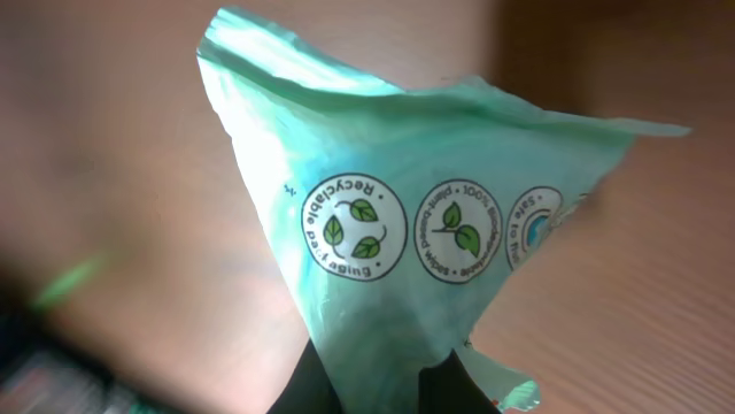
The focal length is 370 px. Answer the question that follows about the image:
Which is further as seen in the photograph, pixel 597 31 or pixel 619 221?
pixel 619 221

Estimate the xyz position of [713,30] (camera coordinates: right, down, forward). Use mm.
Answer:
(106, -53, 113)

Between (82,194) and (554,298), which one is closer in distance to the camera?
(554,298)

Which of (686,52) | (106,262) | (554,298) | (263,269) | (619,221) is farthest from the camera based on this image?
(106,262)

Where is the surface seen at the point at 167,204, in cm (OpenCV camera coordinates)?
(-12.4, -0.1, 23.4)

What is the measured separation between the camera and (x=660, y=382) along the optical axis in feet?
0.557

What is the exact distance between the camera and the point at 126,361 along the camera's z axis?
1.143 ft

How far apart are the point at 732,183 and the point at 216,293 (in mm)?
272

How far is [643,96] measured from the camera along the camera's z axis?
0.125 m

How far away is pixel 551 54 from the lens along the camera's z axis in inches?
5.10

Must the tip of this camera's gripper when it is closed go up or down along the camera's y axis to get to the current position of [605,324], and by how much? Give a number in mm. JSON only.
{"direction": "down", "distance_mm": 19}

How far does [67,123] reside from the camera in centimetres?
23.3

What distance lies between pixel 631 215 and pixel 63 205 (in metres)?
0.352

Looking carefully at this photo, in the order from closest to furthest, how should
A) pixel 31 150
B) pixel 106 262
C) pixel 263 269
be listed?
1. pixel 263 269
2. pixel 31 150
3. pixel 106 262

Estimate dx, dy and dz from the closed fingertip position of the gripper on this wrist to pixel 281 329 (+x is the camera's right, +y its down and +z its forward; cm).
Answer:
(-5.5, 4.9, 15.5)

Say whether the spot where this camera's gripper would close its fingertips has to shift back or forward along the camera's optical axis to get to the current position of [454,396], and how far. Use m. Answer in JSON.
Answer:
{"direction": "back", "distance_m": 0.038}

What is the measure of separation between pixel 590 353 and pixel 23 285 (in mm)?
467

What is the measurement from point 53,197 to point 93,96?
0.111 metres

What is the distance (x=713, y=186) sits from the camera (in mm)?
130

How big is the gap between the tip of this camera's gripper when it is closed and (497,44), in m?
0.112

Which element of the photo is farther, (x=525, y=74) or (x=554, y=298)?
(x=554, y=298)

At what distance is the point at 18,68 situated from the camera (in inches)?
8.85

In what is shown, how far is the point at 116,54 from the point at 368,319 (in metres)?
0.212

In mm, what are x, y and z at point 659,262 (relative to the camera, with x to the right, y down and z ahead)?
(118, 23, 147)

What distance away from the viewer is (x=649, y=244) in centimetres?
14.5

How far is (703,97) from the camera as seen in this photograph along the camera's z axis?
0.393ft

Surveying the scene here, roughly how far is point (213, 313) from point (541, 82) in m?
0.252
